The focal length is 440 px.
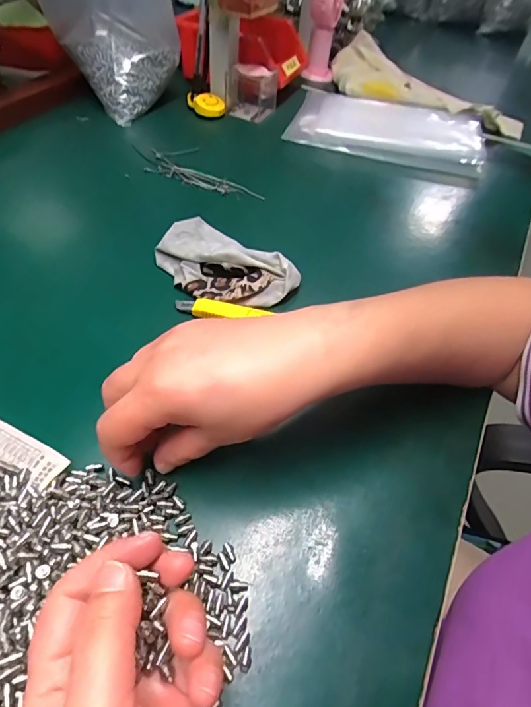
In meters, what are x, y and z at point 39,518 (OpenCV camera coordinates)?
(-0.122, 0.090, 0.236)

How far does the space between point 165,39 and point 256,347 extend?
55.6 centimetres

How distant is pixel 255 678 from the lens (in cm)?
21.0

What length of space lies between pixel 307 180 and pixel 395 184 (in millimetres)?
110

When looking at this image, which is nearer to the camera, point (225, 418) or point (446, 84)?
point (225, 418)

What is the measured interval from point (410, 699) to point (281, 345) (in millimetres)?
180

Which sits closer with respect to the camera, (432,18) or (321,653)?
(321,653)

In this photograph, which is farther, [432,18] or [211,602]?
[432,18]

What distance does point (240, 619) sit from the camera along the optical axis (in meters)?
0.223

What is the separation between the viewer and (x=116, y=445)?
0.756 feet

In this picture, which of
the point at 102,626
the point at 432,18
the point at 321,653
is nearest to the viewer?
the point at 102,626

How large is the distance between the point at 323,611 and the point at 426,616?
54 millimetres

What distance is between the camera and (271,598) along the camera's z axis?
23.4 cm

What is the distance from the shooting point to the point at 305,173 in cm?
53.9

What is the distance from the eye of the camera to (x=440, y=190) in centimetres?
53.4

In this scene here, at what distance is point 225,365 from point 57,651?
13.2 cm

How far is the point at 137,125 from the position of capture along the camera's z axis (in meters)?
0.613

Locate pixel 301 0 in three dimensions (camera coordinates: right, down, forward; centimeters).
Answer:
(6.9, -67.8, 83.9)

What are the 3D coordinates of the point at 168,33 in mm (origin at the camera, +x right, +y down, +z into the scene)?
(-127, -418, 571)

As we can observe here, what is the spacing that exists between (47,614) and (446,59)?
161.2 cm

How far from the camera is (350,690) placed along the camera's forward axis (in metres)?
0.209

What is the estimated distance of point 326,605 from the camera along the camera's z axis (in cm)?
23.2

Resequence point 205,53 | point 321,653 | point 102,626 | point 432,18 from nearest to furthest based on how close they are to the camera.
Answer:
point 102,626, point 321,653, point 205,53, point 432,18
